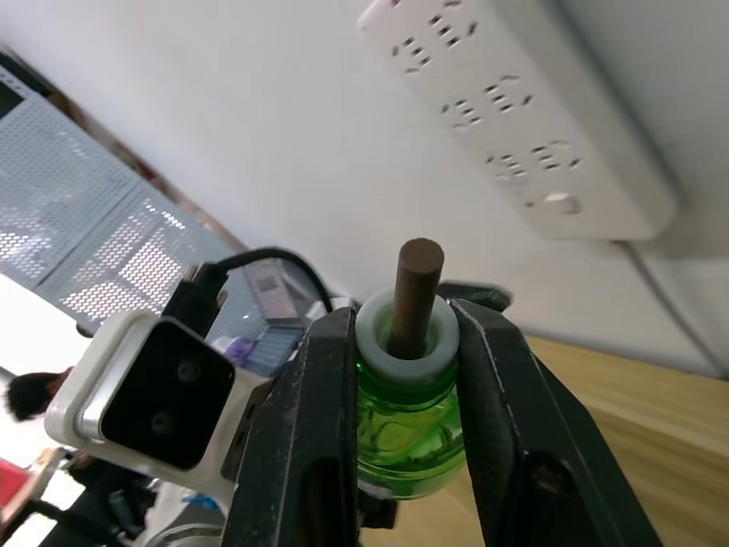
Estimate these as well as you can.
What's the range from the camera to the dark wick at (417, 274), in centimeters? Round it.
Roughly 7 centimeters from the viewpoint.
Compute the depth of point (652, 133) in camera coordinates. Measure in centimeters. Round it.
Roughly 22 centimeters.
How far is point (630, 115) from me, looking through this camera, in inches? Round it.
The camera is 9 inches from point (630, 115).
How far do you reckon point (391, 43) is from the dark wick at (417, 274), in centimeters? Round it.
Around 19 centimeters.
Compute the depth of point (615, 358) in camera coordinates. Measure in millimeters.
I'd estimate 429 millimeters.
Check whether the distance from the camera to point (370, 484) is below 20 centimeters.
yep
